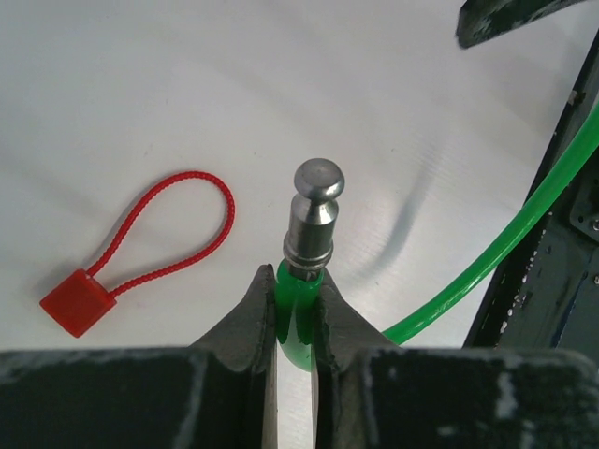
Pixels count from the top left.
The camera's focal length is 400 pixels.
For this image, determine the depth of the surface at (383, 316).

about 13 inches

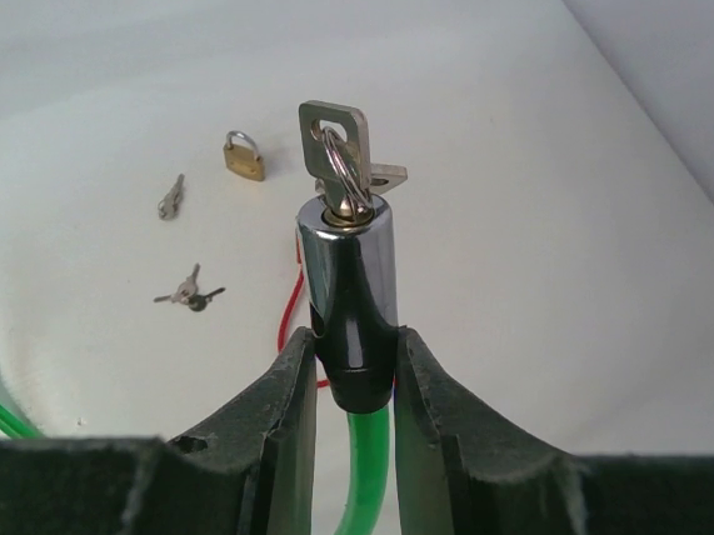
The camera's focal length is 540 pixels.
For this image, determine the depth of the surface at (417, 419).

about 4 inches

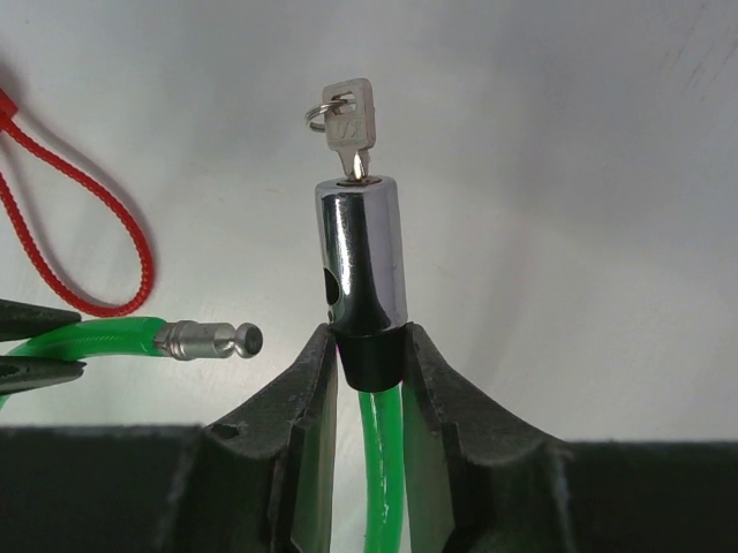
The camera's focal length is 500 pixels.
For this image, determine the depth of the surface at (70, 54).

about 9 inches

